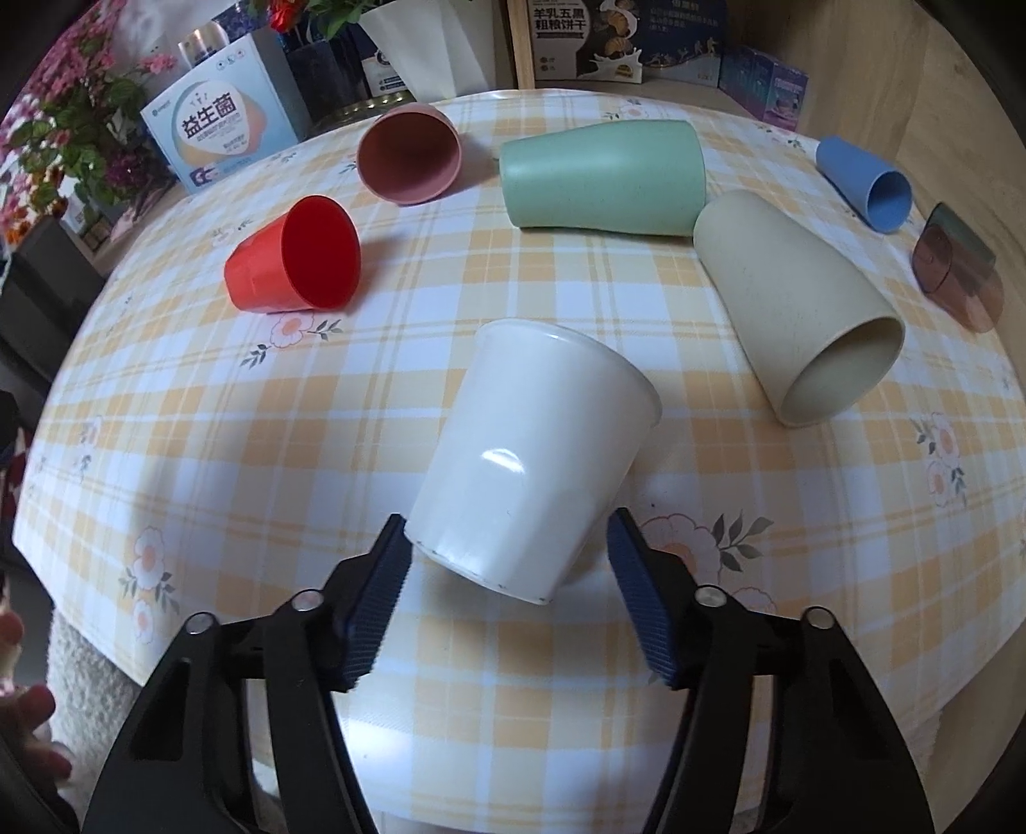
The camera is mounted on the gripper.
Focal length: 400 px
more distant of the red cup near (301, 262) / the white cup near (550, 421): red cup
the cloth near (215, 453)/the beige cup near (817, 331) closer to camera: beige cup
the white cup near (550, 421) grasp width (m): 0.051
